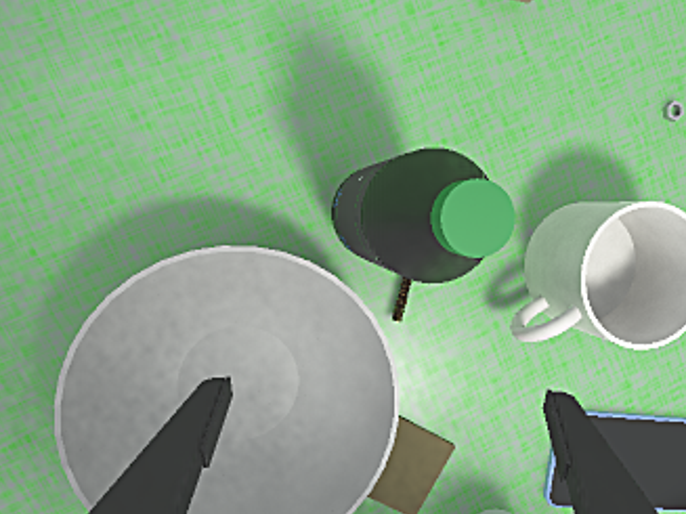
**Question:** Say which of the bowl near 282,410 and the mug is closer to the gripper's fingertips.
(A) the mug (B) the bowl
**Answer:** (B)

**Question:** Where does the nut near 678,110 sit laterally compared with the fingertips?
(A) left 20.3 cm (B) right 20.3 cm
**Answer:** (B)

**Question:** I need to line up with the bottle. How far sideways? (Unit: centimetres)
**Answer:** Right 0.5 cm.

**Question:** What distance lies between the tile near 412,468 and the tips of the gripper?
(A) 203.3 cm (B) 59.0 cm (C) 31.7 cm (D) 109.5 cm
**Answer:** (C)

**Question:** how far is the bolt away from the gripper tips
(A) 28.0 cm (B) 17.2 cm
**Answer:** (A)

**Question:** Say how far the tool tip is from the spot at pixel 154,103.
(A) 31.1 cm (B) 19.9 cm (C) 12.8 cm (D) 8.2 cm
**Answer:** (A)

